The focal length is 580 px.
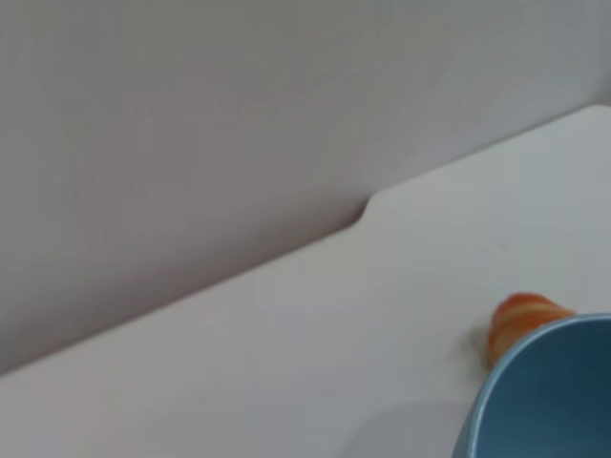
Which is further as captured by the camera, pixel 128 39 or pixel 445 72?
pixel 445 72

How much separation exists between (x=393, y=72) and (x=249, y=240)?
0.15 metres

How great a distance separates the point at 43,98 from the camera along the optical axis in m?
0.26

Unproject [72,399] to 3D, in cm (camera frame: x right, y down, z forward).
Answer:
(-11.6, 8.6, 30.0)

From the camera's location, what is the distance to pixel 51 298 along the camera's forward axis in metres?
0.33

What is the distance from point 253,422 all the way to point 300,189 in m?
0.17

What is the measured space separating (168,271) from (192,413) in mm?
105

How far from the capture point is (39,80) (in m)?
0.25

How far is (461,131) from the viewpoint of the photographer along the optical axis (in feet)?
1.70

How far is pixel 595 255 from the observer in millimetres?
447

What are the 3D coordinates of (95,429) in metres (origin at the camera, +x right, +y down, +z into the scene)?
(-0.099, 0.097, 0.288)

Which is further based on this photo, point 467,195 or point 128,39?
point 467,195

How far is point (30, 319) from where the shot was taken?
0.33 meters

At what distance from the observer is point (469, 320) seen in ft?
1.24

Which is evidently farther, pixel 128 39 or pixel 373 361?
pixel 373 361

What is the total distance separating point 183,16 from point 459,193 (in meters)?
0.30

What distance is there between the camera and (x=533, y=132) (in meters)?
0.60

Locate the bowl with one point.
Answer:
(548, 397)
